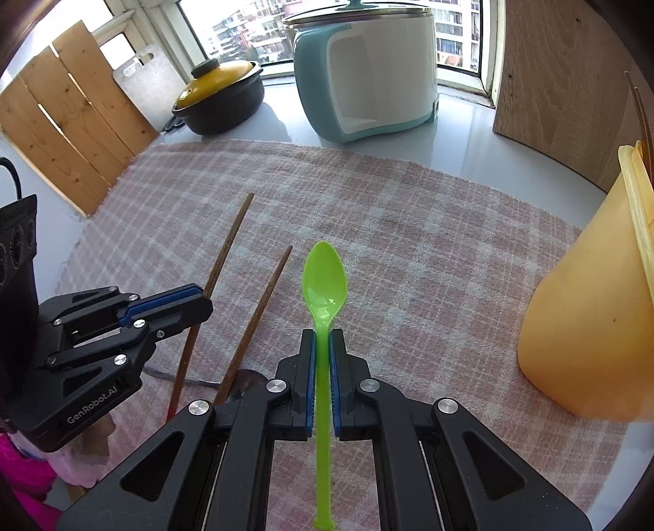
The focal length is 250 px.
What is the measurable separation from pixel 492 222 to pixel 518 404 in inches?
5.82

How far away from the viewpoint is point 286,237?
21.7 centimetres

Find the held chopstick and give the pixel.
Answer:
(229, 241)

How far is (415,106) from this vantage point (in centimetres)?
21.7

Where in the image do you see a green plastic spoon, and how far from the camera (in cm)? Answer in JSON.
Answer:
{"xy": [325, 278], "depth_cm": 13.1}

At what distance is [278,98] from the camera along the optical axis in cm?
36.1

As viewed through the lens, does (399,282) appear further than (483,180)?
No

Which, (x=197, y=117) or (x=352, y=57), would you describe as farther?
(x=197, y=117)

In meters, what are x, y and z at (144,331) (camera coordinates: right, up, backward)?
(-0.093, -0.031, -0.105)

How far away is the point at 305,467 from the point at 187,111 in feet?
1.491

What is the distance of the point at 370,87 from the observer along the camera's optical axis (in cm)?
19.1

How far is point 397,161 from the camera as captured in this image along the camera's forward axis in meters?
0.225

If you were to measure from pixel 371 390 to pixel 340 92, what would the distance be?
9.17 inches

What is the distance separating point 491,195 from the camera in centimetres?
18.8

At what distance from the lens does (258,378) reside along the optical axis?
16.9 cm

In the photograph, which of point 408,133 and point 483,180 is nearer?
point 483,180

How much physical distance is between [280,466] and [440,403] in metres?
0.138

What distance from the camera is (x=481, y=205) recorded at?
0.610ft

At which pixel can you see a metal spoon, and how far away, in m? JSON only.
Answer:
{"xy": [241, 384], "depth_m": 0.169}

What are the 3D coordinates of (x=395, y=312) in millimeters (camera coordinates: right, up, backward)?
(50, -28, -169)
